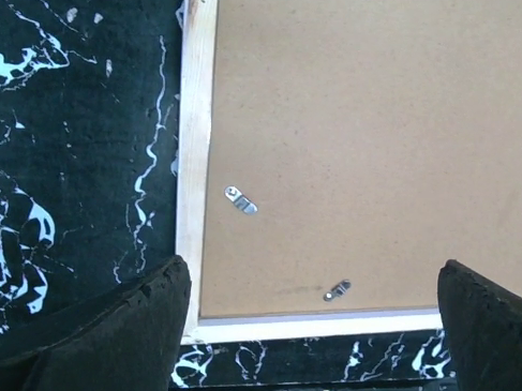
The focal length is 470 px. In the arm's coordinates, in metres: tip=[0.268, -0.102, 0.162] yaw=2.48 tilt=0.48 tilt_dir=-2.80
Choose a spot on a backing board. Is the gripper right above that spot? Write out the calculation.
Backing board: pixel (506, 89)
Spot straight below the gripper: (251, 136)
Gap right in the picture ≈ 0.165 m
Gap up in the picture ≈ 0.018 m
Picture right, in the arm's axes = (cos(yaw), sin(yaw)) = (cos(2.48), sin(2.48)) = (-0.789, 0.614)
Picture up, in the arm's axes = (-sin(yaw), cos(yaw)) = (-0.614, -0.789)
Move = gap right * picture right + gap up * picture up = 0.165 * (-0.789, 0.614) + 0.018 * (-0.614, -0.789) = (-0.141, 0.087) m
New position = tip + move = (0.268, -0.102) + (-0.141, 0.087) = (0.127, -0.015) m
Length of the move = sqrt((-0.141)^2 + 0.087^2) = 0.166 m
Lined up (within 0.02 m)? 0.166 >= 0.02, so no
